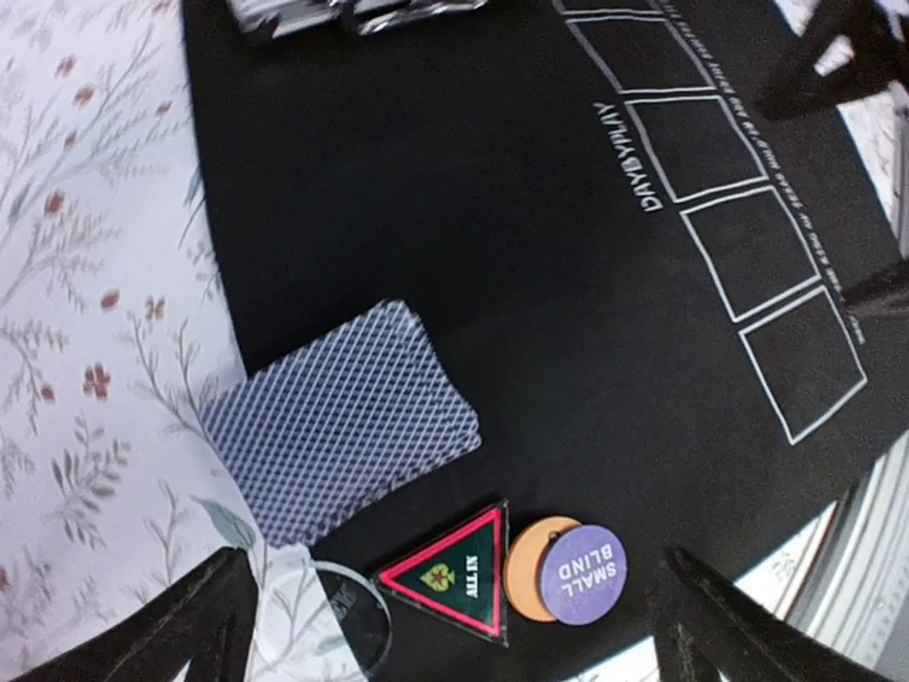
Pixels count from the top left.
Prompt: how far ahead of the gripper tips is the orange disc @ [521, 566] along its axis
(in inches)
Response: 2.6 inches or so.

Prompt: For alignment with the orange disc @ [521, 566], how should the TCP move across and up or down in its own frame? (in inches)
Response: To center the orange disc @ [521, 566] on the tool axis, the gripper moves 1.2 inches to the right and 3.2 inches down.

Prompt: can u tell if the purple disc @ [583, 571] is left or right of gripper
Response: Right!

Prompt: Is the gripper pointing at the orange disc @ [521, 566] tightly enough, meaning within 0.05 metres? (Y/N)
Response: N.

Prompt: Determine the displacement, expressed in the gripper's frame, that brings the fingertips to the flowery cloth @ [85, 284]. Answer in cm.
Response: Go 18.0 centimetres to the left, 2.7 centimetres up and 12.0 centimetres forward.

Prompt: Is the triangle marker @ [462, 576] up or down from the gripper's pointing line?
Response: Move down.

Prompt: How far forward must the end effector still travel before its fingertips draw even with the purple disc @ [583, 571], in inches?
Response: Around 2.6 inches forward.

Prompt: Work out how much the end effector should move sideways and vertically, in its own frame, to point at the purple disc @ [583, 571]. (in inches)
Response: The in-plane displacement from the gripper axis to the purple disc @ [583, 571] amounts to 2.3 inches to the right and 3.6 inches down.

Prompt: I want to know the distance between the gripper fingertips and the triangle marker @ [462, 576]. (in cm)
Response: approx 11.0 centimetres

